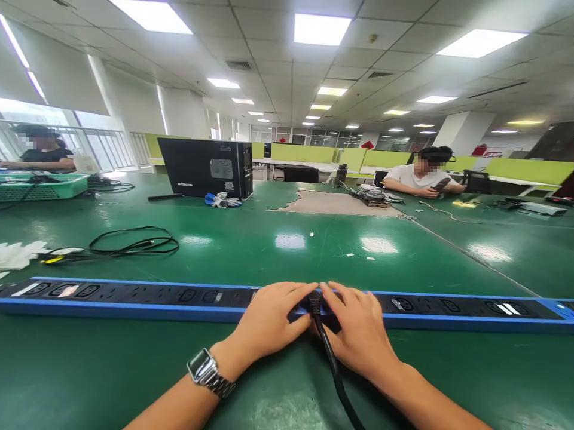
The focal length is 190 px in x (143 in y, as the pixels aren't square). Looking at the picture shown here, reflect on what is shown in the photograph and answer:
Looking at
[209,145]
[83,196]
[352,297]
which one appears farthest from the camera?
[83,196]

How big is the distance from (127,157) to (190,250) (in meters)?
6.03

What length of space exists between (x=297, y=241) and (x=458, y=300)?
403mm

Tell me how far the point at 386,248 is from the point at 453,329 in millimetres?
320

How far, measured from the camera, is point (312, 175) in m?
2.19

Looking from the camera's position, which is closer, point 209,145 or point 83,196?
point 209,145

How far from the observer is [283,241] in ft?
1.98

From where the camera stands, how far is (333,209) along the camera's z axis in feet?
3.14

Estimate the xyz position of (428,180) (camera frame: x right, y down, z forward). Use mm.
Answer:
(1258, -406, 1671)

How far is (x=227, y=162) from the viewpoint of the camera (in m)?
0.93

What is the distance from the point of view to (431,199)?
1494mm

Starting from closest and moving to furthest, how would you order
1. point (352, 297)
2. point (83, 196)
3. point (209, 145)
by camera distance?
1. point (352, 297)
2. point (209, 145)
3. point (83, 196)

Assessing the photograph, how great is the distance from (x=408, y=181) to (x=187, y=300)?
1.99 m

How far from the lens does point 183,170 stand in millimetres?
985

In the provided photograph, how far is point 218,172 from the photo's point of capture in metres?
0.96

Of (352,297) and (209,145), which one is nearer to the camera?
(352,297)

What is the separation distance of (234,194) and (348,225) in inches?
24.54

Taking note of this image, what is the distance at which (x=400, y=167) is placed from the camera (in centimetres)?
167.5

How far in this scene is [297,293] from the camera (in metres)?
0.28

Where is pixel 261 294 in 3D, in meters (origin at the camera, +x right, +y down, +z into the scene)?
(-0.040, 0.167, 0.293)

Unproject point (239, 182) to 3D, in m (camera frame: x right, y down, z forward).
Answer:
(-0.242, -0.220, 0.968)

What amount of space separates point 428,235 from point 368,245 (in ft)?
1.03
